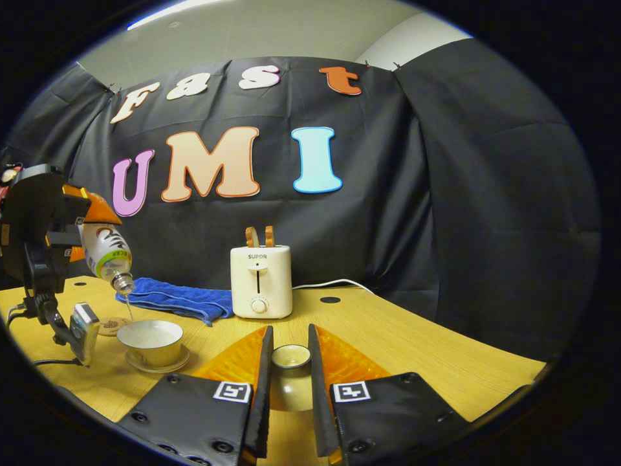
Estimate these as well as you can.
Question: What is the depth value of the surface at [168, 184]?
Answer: About 64.0 cm.

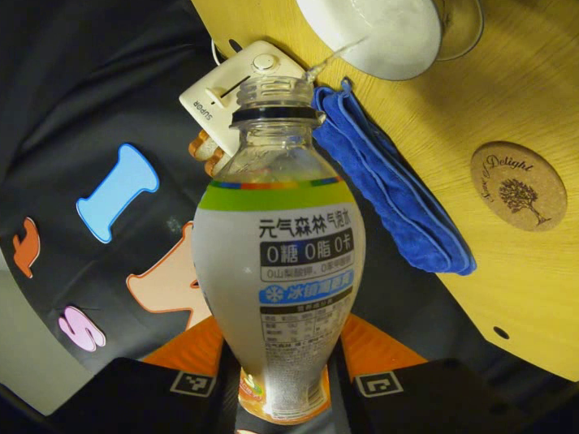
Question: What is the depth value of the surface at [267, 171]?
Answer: About 7.5 cm.

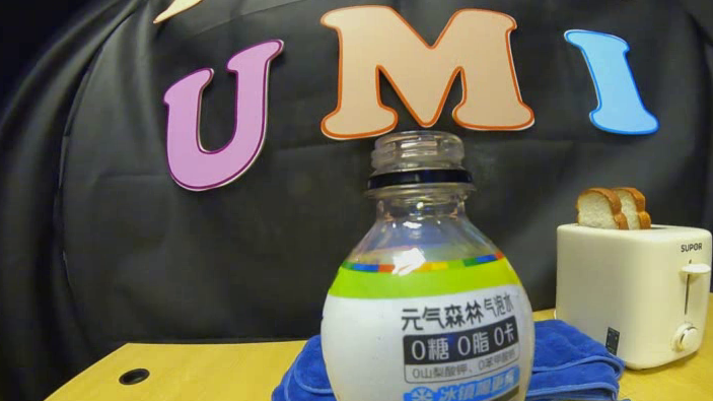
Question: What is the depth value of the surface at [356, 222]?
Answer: About 51.9 cm.

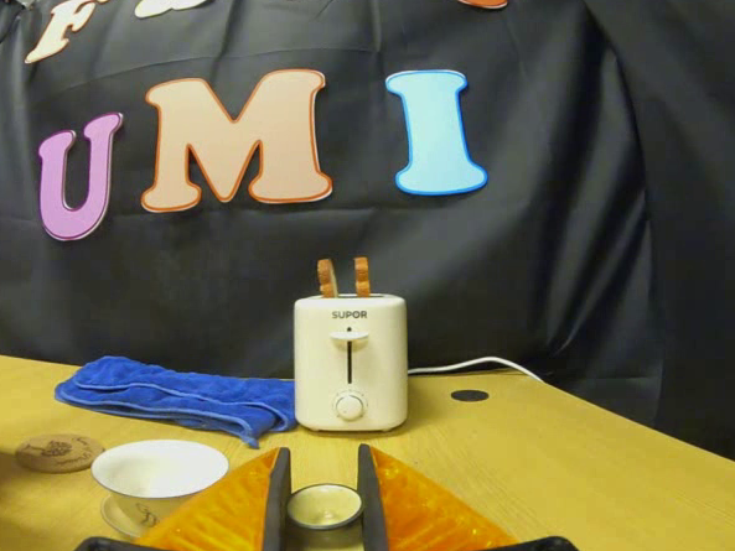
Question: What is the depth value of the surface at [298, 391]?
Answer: About 45.0 cm.

